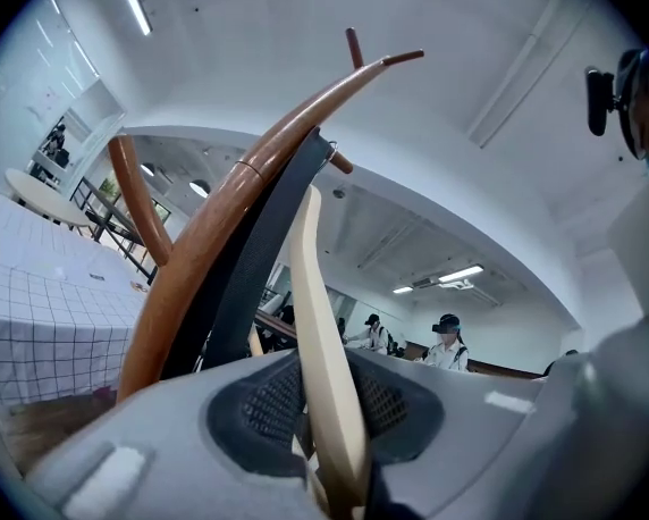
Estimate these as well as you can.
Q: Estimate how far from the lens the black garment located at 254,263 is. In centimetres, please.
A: 11.3 centimetres
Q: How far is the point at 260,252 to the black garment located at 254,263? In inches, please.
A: 0.4 inches
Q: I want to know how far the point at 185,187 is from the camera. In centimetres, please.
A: 459.0 centimetres
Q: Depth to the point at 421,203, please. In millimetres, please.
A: 1149 millimetres
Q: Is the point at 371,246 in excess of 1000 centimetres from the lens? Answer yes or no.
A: No
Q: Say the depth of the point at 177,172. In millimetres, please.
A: 4002 millimetres
